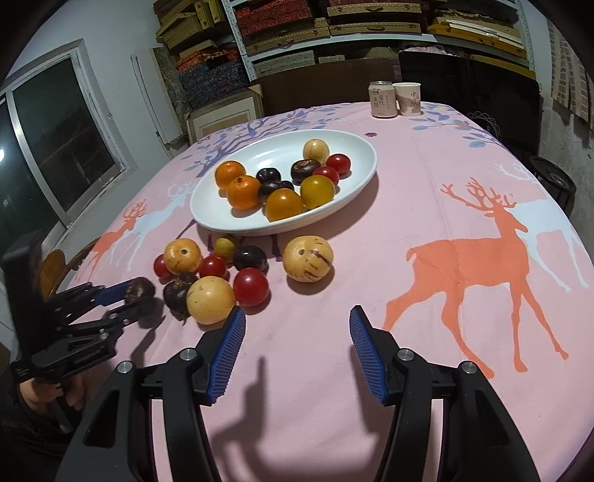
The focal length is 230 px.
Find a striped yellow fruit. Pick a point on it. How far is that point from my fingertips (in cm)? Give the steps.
Where the fingertips would meet: at (300, 315), depth ≈ 12.9 cm
Striped yellow fruit: at (307, 257), depth ≈ 17.2 cm
Ahead = object depth - fingertip depth = 17.2 - 12.9 = 4.3 cm
Right of the fingertips ≈ 0.6 cm
Down from the fingertips ≈ -3.3 cm
Distance = √(ahead² + right² + down²) = √(4.3² + 0.6² + (-3.3)²) = 5.5 cm
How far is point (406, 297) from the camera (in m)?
0.16
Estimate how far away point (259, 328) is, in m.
0.17
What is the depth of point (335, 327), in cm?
15.8
